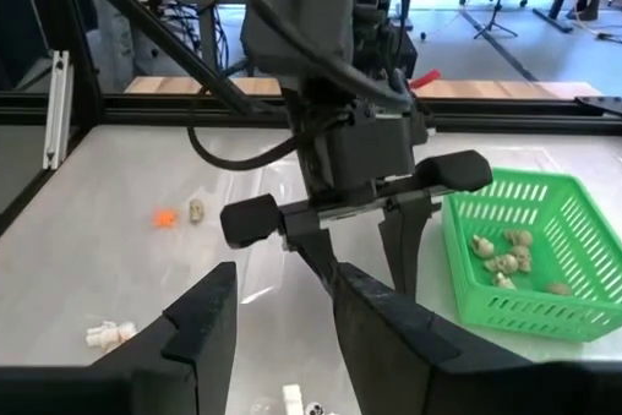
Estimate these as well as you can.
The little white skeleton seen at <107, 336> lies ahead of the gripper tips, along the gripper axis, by 14 cm.
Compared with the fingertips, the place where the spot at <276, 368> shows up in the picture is lower.
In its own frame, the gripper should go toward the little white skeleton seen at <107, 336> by 12 cm left and 13 cm down.
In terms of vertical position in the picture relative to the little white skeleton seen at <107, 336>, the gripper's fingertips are further up.
